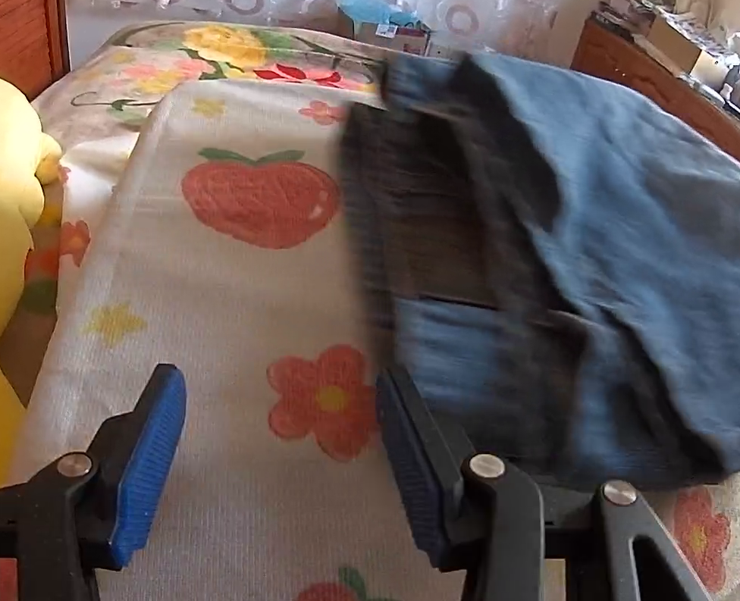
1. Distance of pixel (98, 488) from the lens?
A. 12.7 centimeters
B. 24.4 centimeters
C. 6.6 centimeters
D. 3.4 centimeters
C. 6.6 centimeters
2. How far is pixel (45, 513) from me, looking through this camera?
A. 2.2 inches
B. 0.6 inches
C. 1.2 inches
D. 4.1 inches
A. 2.2 inches
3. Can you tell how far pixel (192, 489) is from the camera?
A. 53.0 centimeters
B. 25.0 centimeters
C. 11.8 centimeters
C. 11.8 centimeters
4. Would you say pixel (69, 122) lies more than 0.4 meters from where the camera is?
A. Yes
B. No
A. Yes
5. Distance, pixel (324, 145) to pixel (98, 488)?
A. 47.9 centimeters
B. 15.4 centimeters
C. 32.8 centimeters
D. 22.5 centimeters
D. 22.5 centimeters
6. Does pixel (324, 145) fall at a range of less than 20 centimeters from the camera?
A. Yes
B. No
B. No
